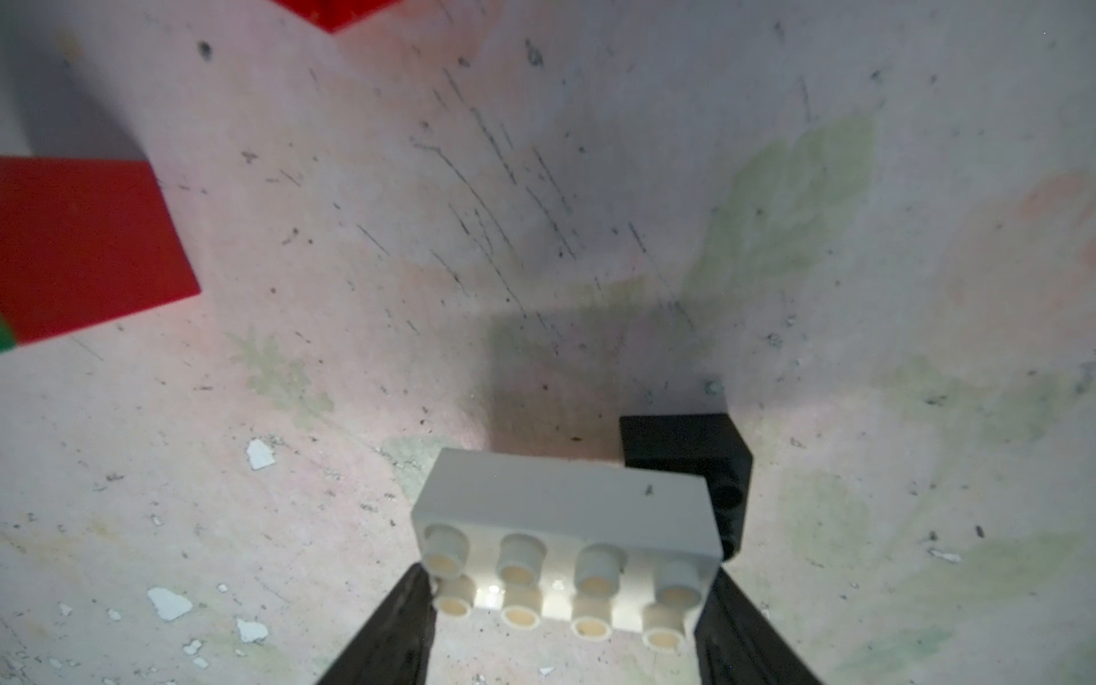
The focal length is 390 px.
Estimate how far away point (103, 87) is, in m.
0.093
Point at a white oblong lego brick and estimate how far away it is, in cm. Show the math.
Location: (447, 543)
Opposite edges: (442, 578), (448, 526)
Apparent span = √((448 - 442)² + (578 - 526)²) = 52 px
Actual span ≈ 1.1 cm
Depth = focal length × actual span / apparent span = 390 × 1.1 / 52 = 8.3 cm
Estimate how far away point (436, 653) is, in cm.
16.3
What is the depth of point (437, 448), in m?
0.124
